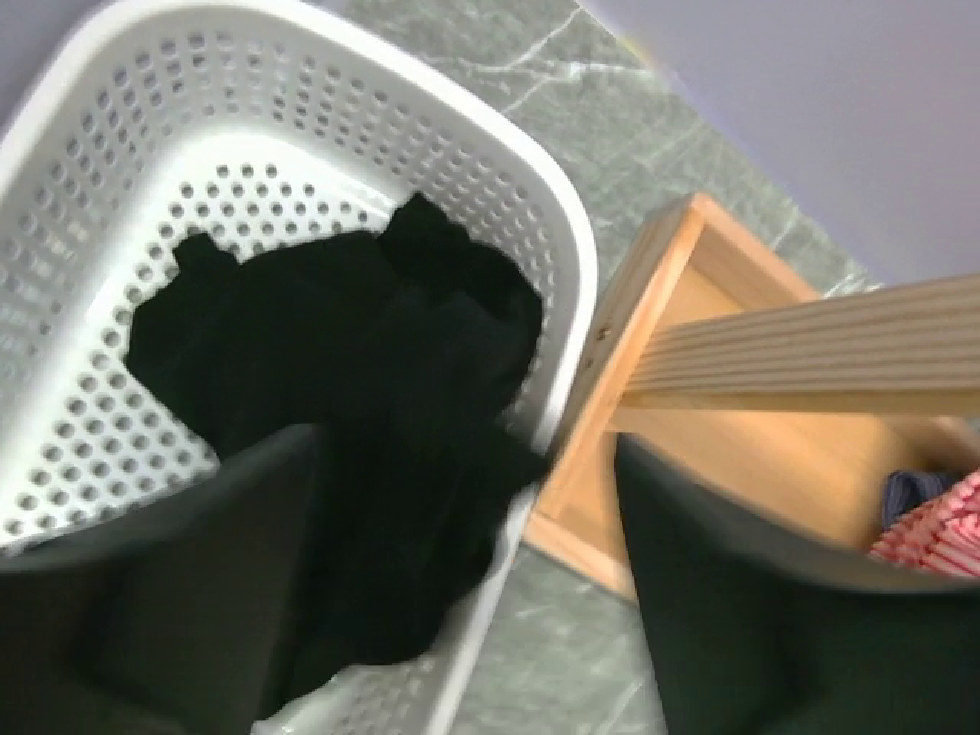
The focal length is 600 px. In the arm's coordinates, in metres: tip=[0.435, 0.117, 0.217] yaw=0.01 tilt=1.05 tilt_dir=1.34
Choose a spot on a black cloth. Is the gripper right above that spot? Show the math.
Black cloth: pixel (392, 337)
Going straight down, the gripper lands at: (370, 441)
Error right in the picture ≈ 0.009 m
Error up in the picture ≈ 0.046 m
Picture right, in the arm's axes = (cos(yaw), sin(yaw)) = (cos(0.01), sin(0.01)) = (1.000, 0.010)
Picture up, in the arm's axes = (-sin(yaw), cos(yaw)) = (-0.010, 1.000)
Move = error right * picture right + error up * picture up = 0.009 * (1.000, 0.010) + 0.046 * (-0.010, 1.000) = (0.009, 0.046) m
New position = tip + move = (0.435, 0.117) + (0.009, 0.046) = (0.444, 0.163) m
Distance to move = sqrt(0.009^2 + 0.046^2) = 0.047 m
Lined up (within 0.02 m)? 0.047 >= 0.02, so no
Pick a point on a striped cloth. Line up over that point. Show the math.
Striped cloth: pixel (937, 536)
Going straight down, the gripper lands at: (370, 441)
Error right in the picture ≈ 0.374 m
Error up in the picture ≈ -0.060 m
Picture right, in the arm's axes = (cos(yaw), sin(yaw)) = (cos(0.01), sin(0.01)) = (1.000, 0.010)
Picture up, in the arm's axes = (-sin(yaw), cos(yaw)) = (-0.010, 1.000)
Move = error right * picture right + error up * picture up = 0.374 * (1.000, 0.010) + (-0.060) * (-0.010, 1.000) = (0.375, -0.056) m
New position = tip + move = (0.435, 0.117) + (0.375, -0.056) = (0.810, 0.061) m
Distance to move = sqrt(0.375^2 + (-0.056)^2) = 0.379 m
Lined up before the move (within 0.02 m)? 0.379 >= 0.02, so no
